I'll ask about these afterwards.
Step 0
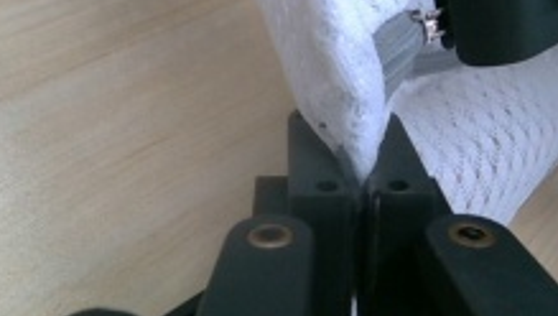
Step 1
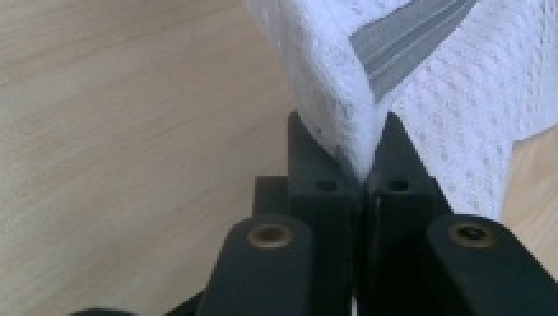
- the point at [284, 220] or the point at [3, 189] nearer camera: point at [284, 220]
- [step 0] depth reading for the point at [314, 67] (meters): 0.093
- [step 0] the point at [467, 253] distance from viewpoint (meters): 0.068
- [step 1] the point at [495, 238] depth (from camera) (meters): 0.071
